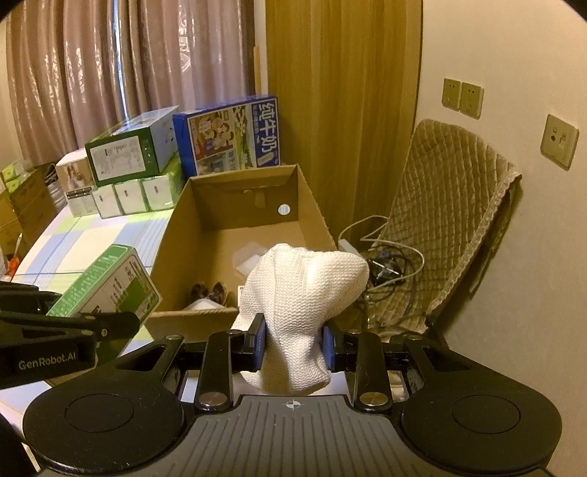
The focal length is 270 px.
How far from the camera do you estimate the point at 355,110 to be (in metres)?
0.774

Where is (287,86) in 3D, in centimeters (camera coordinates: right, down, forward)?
(-1.4, -49.4, 70.2)

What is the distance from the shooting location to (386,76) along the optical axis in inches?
27.82

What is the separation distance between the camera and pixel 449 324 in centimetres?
78.2

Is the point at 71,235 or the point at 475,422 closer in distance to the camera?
the point at 475,422

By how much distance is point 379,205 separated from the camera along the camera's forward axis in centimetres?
102.4

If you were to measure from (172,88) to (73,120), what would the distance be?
70.0cm

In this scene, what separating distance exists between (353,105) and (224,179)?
530 millimetres

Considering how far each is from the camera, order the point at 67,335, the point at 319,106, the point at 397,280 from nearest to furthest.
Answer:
the point at 67,335, the point at 319,106, the point at 397,280

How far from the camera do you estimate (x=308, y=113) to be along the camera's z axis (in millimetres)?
765

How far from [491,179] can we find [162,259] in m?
0.636

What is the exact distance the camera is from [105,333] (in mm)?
139

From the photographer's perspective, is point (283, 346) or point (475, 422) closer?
point (475, 422)

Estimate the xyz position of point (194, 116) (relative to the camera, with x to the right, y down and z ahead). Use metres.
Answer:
(-0.223, -0.319, 0.550)

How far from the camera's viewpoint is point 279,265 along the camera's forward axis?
0.430 feet

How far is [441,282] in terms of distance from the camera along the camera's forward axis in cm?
66.9

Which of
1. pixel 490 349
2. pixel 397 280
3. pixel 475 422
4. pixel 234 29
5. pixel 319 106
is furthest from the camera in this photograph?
pixel 234 29

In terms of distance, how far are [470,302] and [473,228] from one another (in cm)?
25.9

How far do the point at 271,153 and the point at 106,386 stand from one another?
784 mm

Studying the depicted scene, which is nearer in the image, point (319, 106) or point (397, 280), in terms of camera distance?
point (319, 106)

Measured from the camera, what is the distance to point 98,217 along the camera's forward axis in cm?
65.1

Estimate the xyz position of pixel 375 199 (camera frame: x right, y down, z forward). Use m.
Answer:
(0.318, -0.214, 1.002)

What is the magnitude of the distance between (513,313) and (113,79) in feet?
6.711
